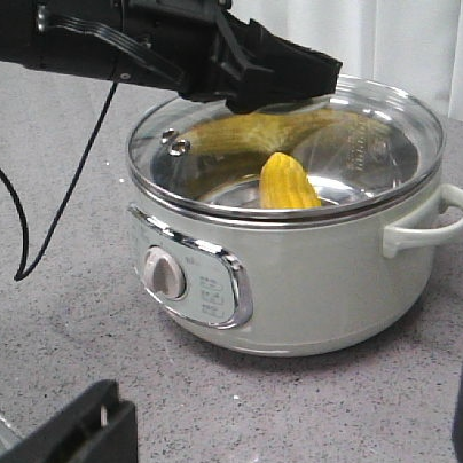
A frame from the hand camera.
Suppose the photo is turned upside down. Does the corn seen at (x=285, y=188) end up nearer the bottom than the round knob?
yes

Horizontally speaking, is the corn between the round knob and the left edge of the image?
no

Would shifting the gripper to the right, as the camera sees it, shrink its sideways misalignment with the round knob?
no

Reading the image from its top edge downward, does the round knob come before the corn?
no

